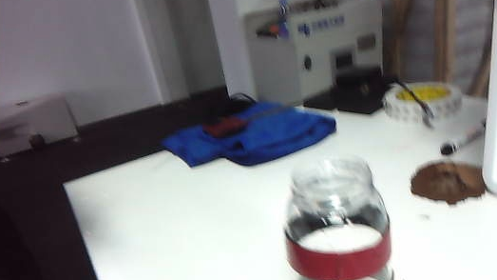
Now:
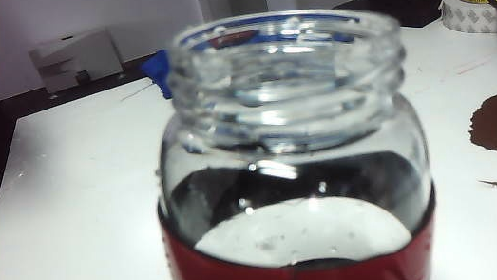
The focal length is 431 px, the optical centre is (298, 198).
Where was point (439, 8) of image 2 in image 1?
[382, 102]
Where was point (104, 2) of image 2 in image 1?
[61, 71]
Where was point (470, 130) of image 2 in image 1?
[411, 185]
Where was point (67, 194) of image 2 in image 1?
[144, 234]
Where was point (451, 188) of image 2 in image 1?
[403, 219]
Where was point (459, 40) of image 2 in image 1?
[398, 126]
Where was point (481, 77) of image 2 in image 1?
[414, 152]
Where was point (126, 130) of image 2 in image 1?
[170, 190]
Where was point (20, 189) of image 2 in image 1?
[102, 232]
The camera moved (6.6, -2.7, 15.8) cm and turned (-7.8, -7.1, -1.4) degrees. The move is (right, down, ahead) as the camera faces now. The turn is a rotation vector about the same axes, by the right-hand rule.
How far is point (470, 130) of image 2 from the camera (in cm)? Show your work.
Same point in image 1: (411, 185)
Lens distortion: small
Without the rotation = (411, 185) rotated by (7.8, 7.1, 1.4) degrees = (473, 127)
Parallax in x = 473 - 470 = 3 px, too small to triangulate
Estimated depth ≈ 29.5 cm
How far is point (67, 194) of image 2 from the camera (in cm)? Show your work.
Same point in image 1: (144, 234)
Lens distortion: small
Without the rotation = (144, 234) rotated by (7.8, 7.1, 1.4) degrees = (202, 172)
Parallax in x = 202 - 67 = 135 px
Pixels from centre = 202 - 298 = -96 px
Depth = (focal length * move right - pixels from centre * move ahead) / parallax = (431 * 6.6 - (-96) * 15.8) / 135 = (2844.6 - (-1516.8)) / 135 = 4361.4 / 135 = 32.3 cm
